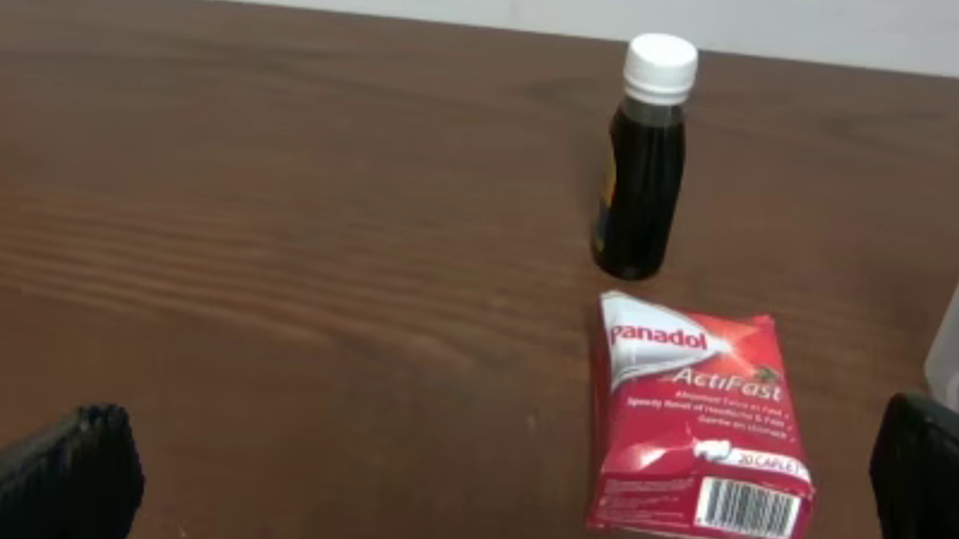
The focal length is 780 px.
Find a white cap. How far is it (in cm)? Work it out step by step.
Location: (660, 56)
Endpoints: (624, 69), (696, 69)
Apparent size = 696 − 624 = 72 px
Actual size ≈ 2.9 cm
Distance from the camera = focal length × actual size / apparent size = 780 × 2.9 / 72 = 31.4 cm
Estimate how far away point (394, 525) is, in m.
0.261
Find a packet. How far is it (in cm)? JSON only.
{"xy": [703, 477], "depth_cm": 24.9}
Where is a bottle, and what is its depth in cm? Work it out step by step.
Location: (643, 171)
Endpoints: (613, 152), (682, 162)
Apparent size = √((682 − 613)² + (162 − 152)²) = 70 px
Actual size ≈ 3.0 cm
Distance from the camera = focal length × actual size / apparent size = 780 × 3.0 / 70 = 33.4 cm
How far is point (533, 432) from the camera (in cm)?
29.5
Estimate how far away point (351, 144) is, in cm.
46.2
